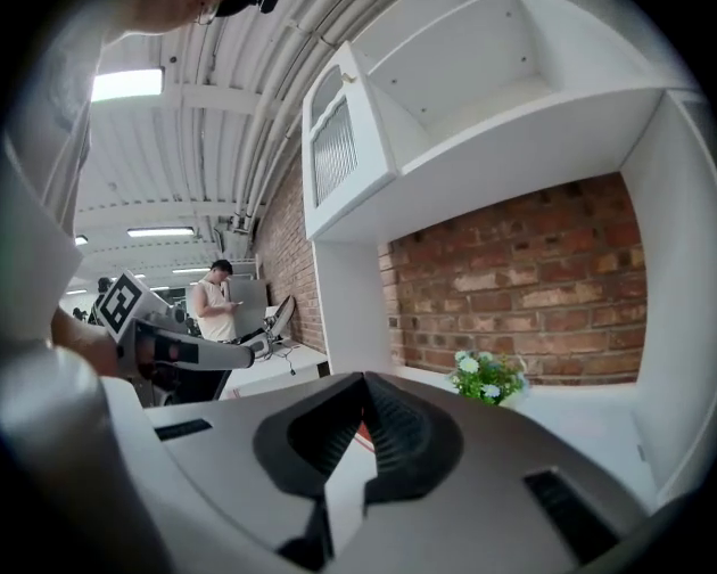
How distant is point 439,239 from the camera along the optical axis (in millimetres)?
479

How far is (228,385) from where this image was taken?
0.665 meters

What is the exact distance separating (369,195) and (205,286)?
1872 mm

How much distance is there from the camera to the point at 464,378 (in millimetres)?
297

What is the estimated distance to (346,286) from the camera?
0.493 metres

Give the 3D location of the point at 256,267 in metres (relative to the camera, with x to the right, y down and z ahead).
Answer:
(-1.792, -0.352, 2.771)

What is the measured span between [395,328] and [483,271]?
372 millimetres

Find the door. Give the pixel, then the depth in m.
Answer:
(335, 145), 0.334 m

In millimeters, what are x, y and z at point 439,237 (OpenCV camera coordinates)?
(245, -150, 479)

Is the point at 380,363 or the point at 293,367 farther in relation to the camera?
the point at 293,367

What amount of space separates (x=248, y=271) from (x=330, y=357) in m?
3.144

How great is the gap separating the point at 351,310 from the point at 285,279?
4.606ft

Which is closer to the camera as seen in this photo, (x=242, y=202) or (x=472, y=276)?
(x=472, y=276)

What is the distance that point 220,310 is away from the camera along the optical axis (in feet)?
4.620

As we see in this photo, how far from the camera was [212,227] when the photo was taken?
2.675 m

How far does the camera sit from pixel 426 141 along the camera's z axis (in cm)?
36.5

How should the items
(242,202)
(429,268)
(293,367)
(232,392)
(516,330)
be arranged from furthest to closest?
(242,202) → (293,367) → (232,392) → (429,268) → (516,330)

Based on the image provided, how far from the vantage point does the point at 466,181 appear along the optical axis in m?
0.236
